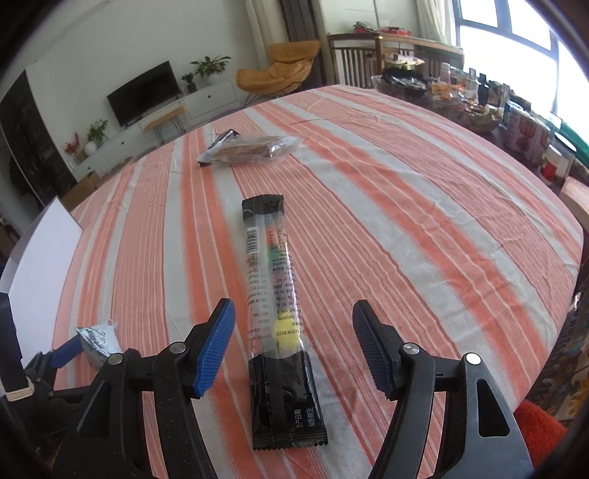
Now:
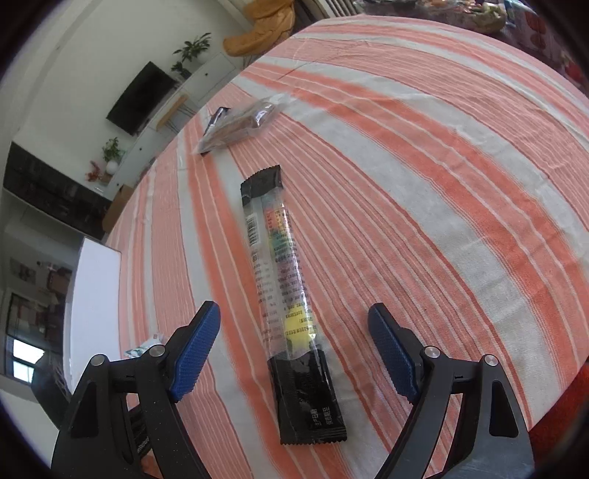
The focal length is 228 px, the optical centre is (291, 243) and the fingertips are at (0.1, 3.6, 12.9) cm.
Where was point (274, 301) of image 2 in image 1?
[267, 304]
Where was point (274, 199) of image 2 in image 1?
[276, 221]
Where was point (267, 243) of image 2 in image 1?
[265, 254]
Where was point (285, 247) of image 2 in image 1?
[284, 260]
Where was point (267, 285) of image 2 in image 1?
[261, 288]
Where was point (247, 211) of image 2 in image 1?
[248, 223]
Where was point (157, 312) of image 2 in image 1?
[114, 298]
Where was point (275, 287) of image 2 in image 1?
[269, 292]
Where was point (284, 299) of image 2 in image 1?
[278, 303]
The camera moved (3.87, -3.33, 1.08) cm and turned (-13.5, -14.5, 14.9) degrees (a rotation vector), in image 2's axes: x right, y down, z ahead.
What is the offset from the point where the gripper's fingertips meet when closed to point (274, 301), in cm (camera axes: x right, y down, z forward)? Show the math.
Same point in image 1: (267, 304)
Lens distortion: small
Corrected for the turn = (267, 304) rotated by (13.5, 14.5, -14.9) degrees = (334, 246)
Disparity in x = 334 - 274 = 60 px
Pixels from centre = 334 - 291 = 43 px
Depth = (focal length · move right - pixels from centre · move ahead) / disparity = (228 · 3.87 - 43 · 1.08) / 60 = (882.36 - 46.44) / 60 = 835.92 / 60 = 13.9 cm
Right of the camera = (x - centre x) · depth / focal length = (274 - 291) · 13.9 / 228 = -1.0 cm
Down from the camera = (y - centre y) · depth / focal length = (301 - 243) · 13.9 / 228 = 3.5 cm
From the fingertips = (right, down, depth) - fingertips = (-1.0, 3.5, 13.9) - (0.1, 3.6, 12.9) = (-1.1, -0.1, 1.0) cm
Would the fingertips close on that exact spot? maybe
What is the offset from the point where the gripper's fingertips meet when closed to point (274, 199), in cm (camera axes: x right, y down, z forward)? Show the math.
Same point in image 1: (276, 221)
Lens distortion: small
Corrected for the turn = (276, 221) rotated by (13.5, 14.5, -14.9) degrees = (322, 161)
Disparity in x = 322 - 274 = 48 px
Pixels from centre = 322 - 291 = 31 px
Depth = (focal length · move right - pixels from centre · move ahead) / disparity = (228 · 3.87 - 31 · 1.08) / 48 = (882.36 - 33.48) / 48 = 848.88 / 48 = 17.7 cm
Right of the camera = (x - centre x) · depth / focal length = (274 - 291) · 17.7 / 228 = -1.3 cm
Down from the camera = (y - centre y) · depth / focal length = (199 - 243) · 17.7 / 228 = -3.4 cm
From the fingertips = (right, down, depth) - fingertips = (-1.3, -3.4, 17.7) - (0.1, 3.6, 12.9) = (-1.4, -7.0, 4.8) cm
Would the fingertips close on that exact spot? no
